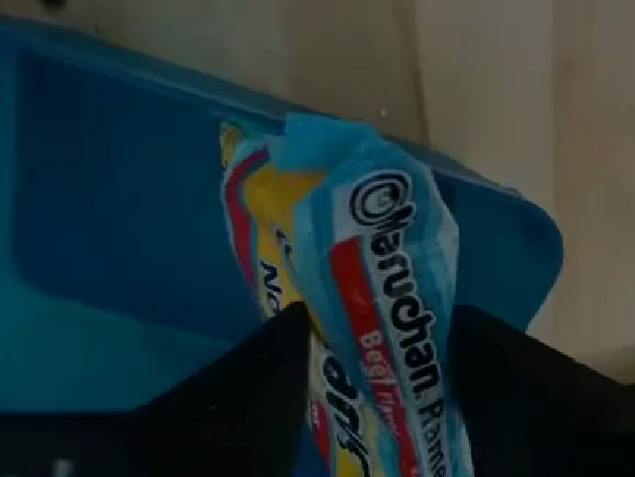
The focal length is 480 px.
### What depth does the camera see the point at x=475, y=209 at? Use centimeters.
18.2 cm

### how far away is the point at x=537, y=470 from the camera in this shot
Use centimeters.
6.6 cm

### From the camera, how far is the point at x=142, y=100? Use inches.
6.9 in

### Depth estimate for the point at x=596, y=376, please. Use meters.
0.068 m

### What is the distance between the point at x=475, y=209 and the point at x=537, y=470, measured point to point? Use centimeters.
12.7 cm

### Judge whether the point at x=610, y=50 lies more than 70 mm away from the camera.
yes

